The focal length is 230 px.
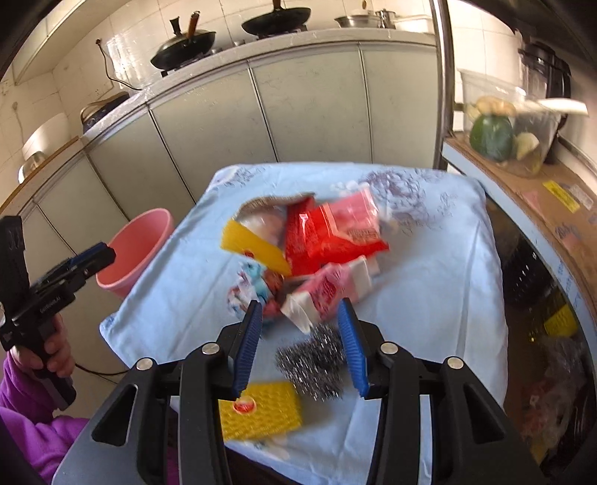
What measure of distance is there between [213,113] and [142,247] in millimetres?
519

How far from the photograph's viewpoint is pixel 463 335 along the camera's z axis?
0.171 metres

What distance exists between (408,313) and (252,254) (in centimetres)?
16.7

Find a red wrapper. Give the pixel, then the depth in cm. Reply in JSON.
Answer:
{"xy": [336, 231], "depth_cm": 23.9}

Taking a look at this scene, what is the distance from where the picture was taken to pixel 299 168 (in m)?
0.419

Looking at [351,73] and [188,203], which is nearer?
[351,73]

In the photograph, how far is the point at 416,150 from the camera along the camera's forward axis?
2.932 feet

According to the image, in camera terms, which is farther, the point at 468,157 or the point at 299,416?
the point at 468,157

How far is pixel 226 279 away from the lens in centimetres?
28.8

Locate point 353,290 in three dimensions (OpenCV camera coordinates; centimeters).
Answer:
(5.4, 4.4, 22.1)

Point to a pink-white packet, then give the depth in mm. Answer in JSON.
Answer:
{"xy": [332, 291], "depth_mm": 210}

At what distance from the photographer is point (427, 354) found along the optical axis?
0.173m

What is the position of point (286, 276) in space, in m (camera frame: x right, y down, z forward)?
(-0.013, 0.032, 0.243)

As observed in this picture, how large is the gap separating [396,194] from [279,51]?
0.643 m

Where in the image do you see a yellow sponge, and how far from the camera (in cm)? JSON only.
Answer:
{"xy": [261, 410], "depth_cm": 14.6}

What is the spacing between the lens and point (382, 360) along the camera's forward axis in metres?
0.071

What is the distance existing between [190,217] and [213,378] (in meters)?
0.381

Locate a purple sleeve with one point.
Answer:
[34, 403]

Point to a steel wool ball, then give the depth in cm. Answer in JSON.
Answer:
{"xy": [313, 362], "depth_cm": 17.0}

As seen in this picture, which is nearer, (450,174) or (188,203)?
(450,174)

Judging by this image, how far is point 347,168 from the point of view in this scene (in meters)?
0.384

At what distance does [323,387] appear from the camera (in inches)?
6.08
